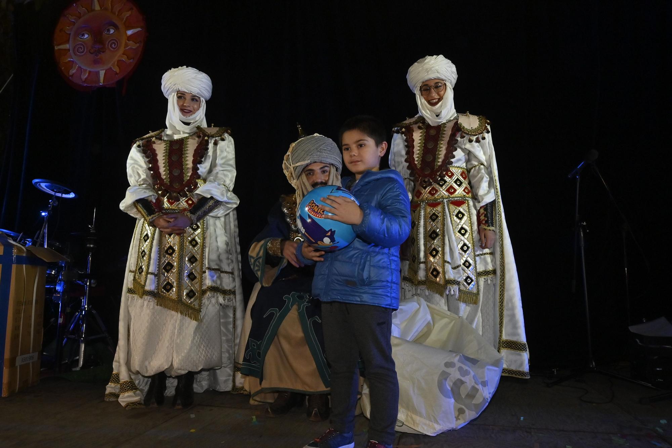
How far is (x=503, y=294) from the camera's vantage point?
120 inches

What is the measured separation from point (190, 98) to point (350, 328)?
6.62 feet

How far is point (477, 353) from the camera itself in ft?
8.49

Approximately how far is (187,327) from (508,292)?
1931 millimetres

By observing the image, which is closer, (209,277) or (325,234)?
(325,234)

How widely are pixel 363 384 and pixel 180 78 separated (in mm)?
2168

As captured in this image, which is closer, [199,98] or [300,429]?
[300,429]

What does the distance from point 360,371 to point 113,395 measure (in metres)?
1.56

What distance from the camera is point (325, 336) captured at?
2076 millimetres

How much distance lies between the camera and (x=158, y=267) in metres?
3.01

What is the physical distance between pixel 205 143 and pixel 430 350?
1876 millimetres

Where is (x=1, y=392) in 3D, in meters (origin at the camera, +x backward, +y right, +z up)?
(-3.07, -2.04, -1.03)

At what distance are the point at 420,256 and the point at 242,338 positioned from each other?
1.17 meters

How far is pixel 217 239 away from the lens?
3.18m

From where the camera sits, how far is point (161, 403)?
292cm

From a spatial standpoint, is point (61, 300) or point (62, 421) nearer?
point (62, 421)

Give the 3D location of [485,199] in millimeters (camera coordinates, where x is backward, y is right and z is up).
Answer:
(-2938, 871, 141)

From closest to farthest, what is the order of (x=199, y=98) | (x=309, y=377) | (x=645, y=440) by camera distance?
(x=645, y=440) < (x=309, y=377) < (x=199, y=98)

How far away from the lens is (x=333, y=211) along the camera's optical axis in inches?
71.9

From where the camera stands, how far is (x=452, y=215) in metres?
2.96

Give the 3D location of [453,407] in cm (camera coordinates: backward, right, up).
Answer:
(-236, 55, -86)

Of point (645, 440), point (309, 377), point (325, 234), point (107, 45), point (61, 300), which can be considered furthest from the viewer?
point (107, 45)

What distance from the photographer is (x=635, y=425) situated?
2418 millimetres
